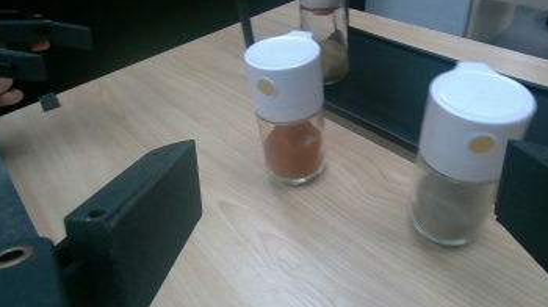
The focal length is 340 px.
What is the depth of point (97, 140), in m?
0.404
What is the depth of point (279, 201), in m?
0.313
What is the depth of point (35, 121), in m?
0.443
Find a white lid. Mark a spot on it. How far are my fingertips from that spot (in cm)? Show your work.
Where the fingertips would meet: at (346, 151), depth ≈ 11.2 cm
White lid: at (284, 60), depth ≈ 26.7 cm
Ahead = object depth - fingertip depth = 26.7 - 11.2 = 15.5 cm
Right of the fingertips ≈ -3.6 cm
Down from the fingertips ≈ -6.3 cm
Distance = √(ahead² + right² + down²) = √(15.5² + (-3.6)² + (-6.3)²) = 17.1 cm
